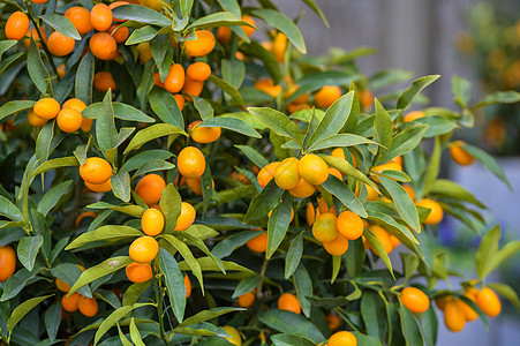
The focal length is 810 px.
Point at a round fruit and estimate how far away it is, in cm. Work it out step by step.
Location: (454, 315)
Edge pixels: (453, 299), (456, 331)
Size in pixels = √((456 − 453)² + (331 − 299)²) = 32 px
Physical size ≈ 3.4 cm
Depth = focal length × physical size ÷ size in pixels = 810 × 3.4 ÷ 32 = 86.1 cm
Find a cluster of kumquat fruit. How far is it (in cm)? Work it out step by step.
Location: (465, 310)
Edge pixels: (444, 313), (498, 299)
Size in pixels = √((498 − 444)² + (313 − 299)²) = 56 px
Physical size ≈ 6.0 cm
Depth = focal length × physical size ÷ size in pixels = 810 × 6.0 ÷ 56 = 86.8 cm
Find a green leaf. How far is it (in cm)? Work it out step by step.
Location: (104, 235)
Edge pixels: (65, 248), (142, 232)
Size in pixels = √((142 − 65)² + (248 − 232)²) = 79 px
Physical size ≈ 6.7 cm
Depth = focal length × physical size ÷ size in pixels = 810 × 6.7 ÷ 79 = 68.7 cm
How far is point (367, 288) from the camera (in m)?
0.829
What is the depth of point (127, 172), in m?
0.711
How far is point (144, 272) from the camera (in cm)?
69.8
